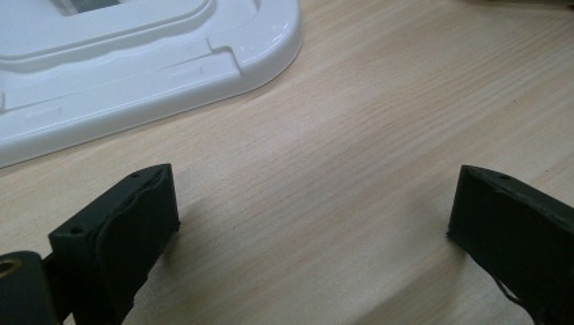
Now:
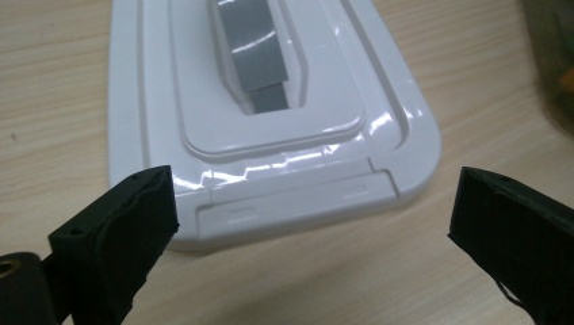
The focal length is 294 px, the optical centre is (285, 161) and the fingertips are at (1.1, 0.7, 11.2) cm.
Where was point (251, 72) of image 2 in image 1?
out of view
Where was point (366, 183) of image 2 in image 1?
[203, 65]
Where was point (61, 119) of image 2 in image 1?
out of view
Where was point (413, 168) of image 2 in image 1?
[260, 40]
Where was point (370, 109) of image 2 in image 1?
out of view
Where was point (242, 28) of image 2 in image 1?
out of view
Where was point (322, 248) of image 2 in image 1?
[155, 147]
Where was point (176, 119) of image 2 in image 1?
out of view
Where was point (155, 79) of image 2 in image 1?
out of view
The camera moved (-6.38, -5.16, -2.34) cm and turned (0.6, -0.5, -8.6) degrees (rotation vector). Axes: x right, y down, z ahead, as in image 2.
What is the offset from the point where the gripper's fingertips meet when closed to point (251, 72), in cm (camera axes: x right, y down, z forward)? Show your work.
In image 1: out of view, so can't triangulate
Depth ≈ 14.1 cm
Right of the camera = (x − centre x) × depth ÷ focal length = (251 − 285) × 14.1 ÷ 294 = -1.6 cm
Down from the camera = (y − centre y) × depth ÷ focal length = (72 − 161) × 14.1 ÷ 294 = -4.3 cm
From the fingertips = (right, down, depth) − fingertips = (-1.6, -4.3, 14.1) − (1.1, 0.7, 11.2) = (-2.7, -5.0, 2.9) cm
Between the fingers? no
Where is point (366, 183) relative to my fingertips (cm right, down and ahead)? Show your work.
In image 1: (203, 65)
Lens distortion: small
With the camera's turn undone = (203, 65) rotated by (-0.6, 0.5, 8.6) degrees = (221, 58)
Shift in x = 221 − 366 = -145 px
Pixels from centre = 221 − 285 = -64 px
Depth = (focal length × move right − pixels from centre × move ahead) ÷ shift = (294 × (-6.38) − (-64) × (-2.34)) ÷ (-145) = (-1875.72 − 149.76) ÷ (-145) = -2025.48 ÷ (-145) = 14.0 cm
Right of the camera = (x − centre x) × depth ÷ focal length = (366 − 285) × 14.0 ÷ 294 = 3.9 cm
Down from the camera = (y − centre y) × depth ÷ focal length = (183 − 161) × 14.0 ÷ 294 = 1.0 cm
From the fingertips = (right, down, depth) − fingertips = (3.9, 1.0, 14.0) − (1.1, 0.7, 11.2) = (2.8, 0.3, 2.8) cm
Between the fingers? no
